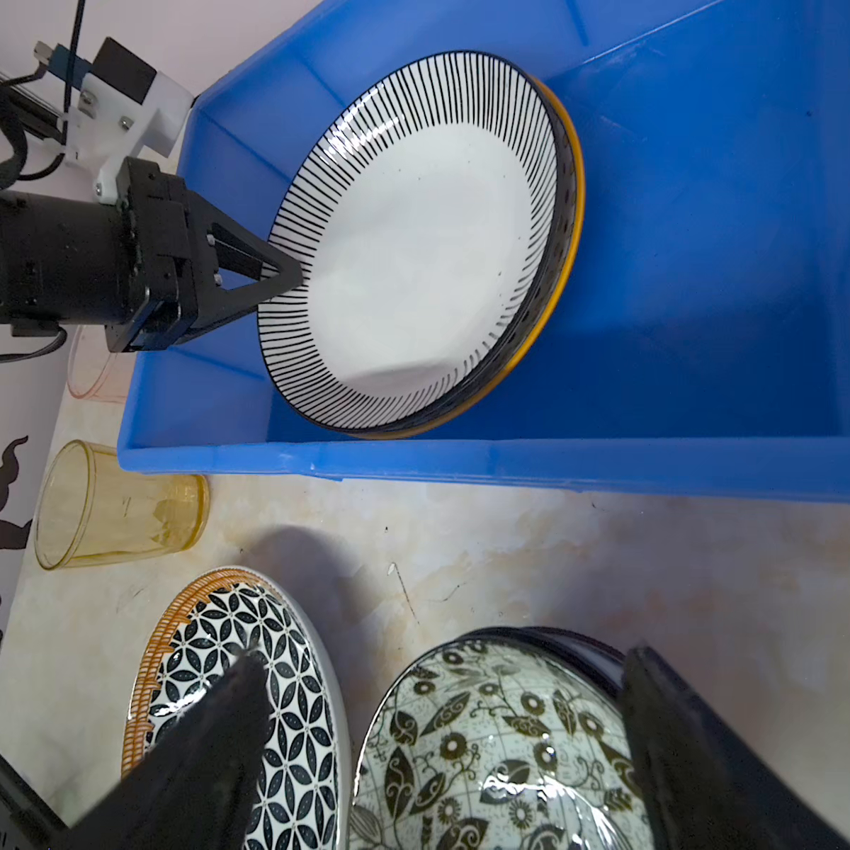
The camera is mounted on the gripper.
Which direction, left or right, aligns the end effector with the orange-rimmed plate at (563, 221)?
Right, I think.
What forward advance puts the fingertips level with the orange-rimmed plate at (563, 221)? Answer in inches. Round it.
6 in more.
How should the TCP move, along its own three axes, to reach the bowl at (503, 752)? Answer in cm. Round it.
It's 2 cm right, 10 cm down and 4 cm forward in the gripper's frame.
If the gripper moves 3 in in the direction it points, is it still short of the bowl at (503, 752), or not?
no
